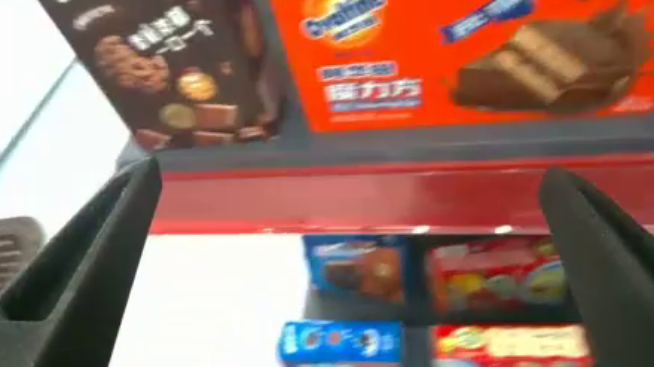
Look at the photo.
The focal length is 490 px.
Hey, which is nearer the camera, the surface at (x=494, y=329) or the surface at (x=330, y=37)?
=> The surface at (x=330, y=37)
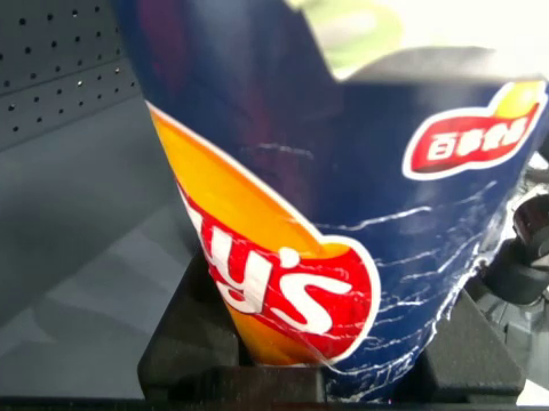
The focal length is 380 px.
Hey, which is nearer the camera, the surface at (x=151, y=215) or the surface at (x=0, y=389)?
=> The surface at (x=0, y=389)
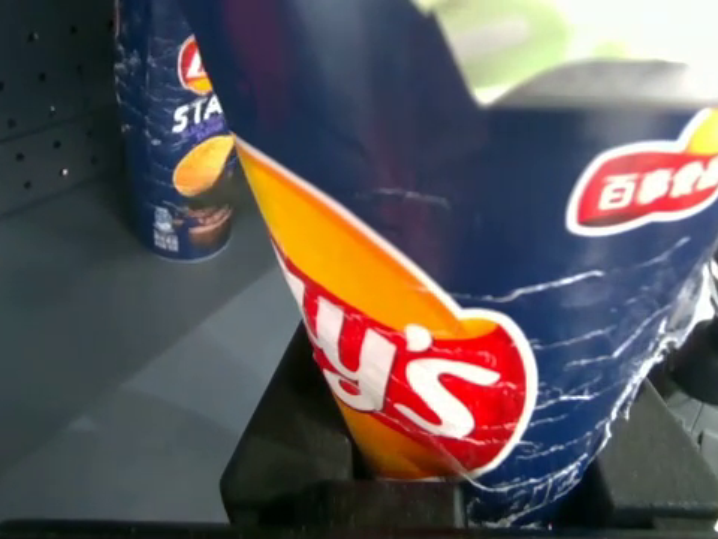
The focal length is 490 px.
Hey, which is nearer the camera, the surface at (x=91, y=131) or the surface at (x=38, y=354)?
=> The surface at (x=38, y=354)
